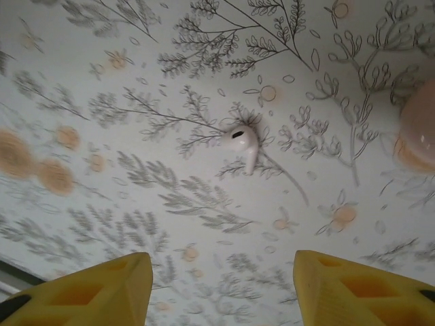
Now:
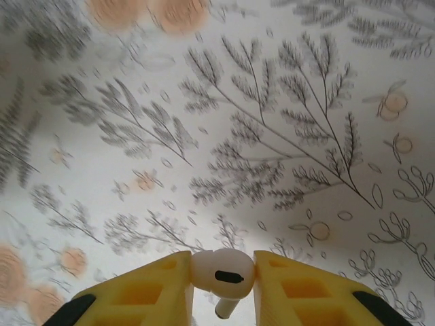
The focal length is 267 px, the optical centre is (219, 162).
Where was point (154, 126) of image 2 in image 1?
[117, 4]
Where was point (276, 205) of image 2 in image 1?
[232, 73]
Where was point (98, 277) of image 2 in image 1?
[92, 148]
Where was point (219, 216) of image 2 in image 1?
[186, 87]
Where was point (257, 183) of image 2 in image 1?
[215, 54]
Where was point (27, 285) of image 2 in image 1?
[33, 161]
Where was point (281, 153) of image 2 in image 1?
[235, 24]
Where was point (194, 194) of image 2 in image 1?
[162, 69]
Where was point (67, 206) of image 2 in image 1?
[51, 90]
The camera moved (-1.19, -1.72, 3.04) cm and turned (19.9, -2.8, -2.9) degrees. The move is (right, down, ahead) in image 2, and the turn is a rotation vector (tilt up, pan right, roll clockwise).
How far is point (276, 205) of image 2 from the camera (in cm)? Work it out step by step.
Match in image 1: (232, 73)
Lens distortion: small
Without the rotation = (232, 73) rotated by (-19.9, 2.8, 2.9) degrees = (246, 170)
Disparity in y = 170 − 205 = -35 px
Pixels from centre = 170 − 162 = 8 px
Depth = (focal length × move down − pixels from centre × move ahead) ÷ disparity = (267 × (-1.72) − 8 × 3.04) ÷ (-35) = (-459.24 − 24.32) ÷ (-35) = -483.56 ÷ (-35) = 13.8 cm
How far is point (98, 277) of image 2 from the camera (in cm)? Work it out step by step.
Match in image 1: (92, 148)
Lens distortion: small
Without the rotation = (92, 148) rotated by (-19.9, 2.8, 2.9) degrees = (102, 236)
Disparity in y = 236 − 277 = -41 px
Pixels from centre = 236 − 162 = 74 px
Depth = (focal length × move down − pixels from centre × move ahead) ÷ disparity = (267 × (-1.72) − 74 × 3.04) ÷ (-41) = (-459.24 − 224.96) ÷ (-41) = -684.2 ÷ (-41) = 16.7 cm
